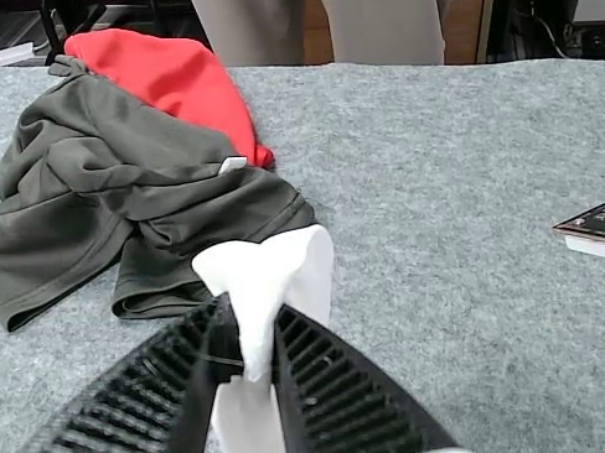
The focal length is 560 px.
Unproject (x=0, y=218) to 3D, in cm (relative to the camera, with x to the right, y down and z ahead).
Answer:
(-19.7, -0.5, 35.9)

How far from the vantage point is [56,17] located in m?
2.117

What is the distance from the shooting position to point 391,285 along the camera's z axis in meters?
0.343

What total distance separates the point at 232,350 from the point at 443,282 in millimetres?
237

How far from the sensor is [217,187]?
0.338m

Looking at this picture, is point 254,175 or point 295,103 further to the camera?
point 295,103

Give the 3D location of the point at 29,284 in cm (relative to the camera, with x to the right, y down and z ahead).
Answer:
(-18.3, 3.9, 36.9)

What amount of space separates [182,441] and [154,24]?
85.90 inches

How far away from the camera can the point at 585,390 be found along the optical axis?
290 mm

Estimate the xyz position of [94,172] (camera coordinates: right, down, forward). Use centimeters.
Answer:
(-11.8, -3.1, 31.5)

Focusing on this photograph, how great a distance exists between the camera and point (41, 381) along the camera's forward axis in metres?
0.325

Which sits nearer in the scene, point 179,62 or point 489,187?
point 489,187

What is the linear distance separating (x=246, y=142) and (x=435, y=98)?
161mm

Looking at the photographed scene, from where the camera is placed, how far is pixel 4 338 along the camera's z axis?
0.348 m

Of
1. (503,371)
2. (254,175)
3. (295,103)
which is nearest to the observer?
(503,371)

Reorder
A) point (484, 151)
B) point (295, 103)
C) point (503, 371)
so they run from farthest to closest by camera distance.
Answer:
1. point (295, 103)
2. point (484, 151)
3. point (503, 371)

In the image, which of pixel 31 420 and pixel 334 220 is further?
pixel 334 220

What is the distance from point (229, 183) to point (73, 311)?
0.131m

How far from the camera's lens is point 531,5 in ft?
4.601

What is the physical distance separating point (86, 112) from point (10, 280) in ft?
0.413

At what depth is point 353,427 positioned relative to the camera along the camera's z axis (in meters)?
0.093

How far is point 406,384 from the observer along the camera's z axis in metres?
0.301

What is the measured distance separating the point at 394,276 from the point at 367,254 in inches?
0.94
